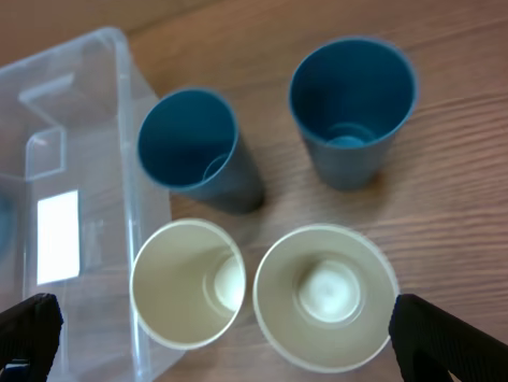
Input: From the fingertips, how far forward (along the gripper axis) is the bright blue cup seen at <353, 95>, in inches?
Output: 10.5
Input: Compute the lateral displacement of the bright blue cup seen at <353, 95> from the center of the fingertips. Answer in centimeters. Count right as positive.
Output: 12.5
